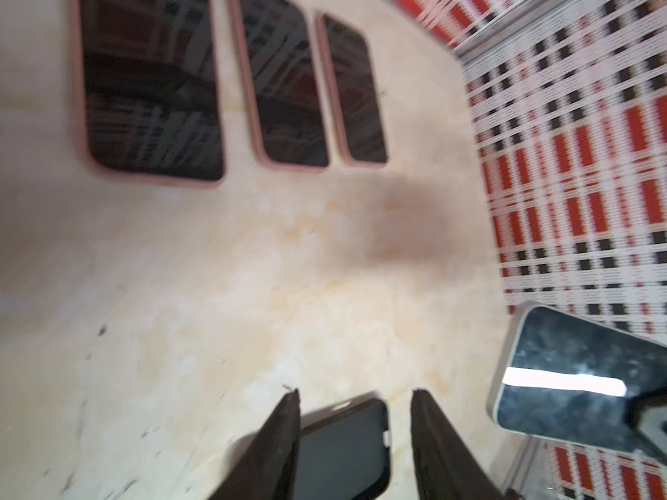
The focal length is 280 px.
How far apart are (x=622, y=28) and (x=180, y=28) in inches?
25.36

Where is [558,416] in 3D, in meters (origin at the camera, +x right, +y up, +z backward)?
(0.132, -0.092, -0.155)

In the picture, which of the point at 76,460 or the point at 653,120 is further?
the point at 653,120

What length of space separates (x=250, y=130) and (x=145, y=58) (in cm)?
7.1

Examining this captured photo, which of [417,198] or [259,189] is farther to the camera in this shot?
[417,198]

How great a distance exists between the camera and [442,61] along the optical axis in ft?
1.615

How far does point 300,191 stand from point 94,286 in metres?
0.149

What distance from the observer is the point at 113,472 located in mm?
154

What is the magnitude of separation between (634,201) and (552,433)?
0.493m

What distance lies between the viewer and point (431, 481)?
0.072 m

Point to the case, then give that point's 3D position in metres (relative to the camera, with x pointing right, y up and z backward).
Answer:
(342, 451), at (0.009, -0.160, -0.241)

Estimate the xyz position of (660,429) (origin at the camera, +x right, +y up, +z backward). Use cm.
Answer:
(20.3, -10.4, -15.8)

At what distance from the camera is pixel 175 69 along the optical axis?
19.0cm

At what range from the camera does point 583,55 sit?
0.454 meters

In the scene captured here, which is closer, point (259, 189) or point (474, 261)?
point (259, 189)

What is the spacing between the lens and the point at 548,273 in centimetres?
53.3

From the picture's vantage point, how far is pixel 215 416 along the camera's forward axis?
7.33 inches

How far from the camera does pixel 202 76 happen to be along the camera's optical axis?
20.0 cm
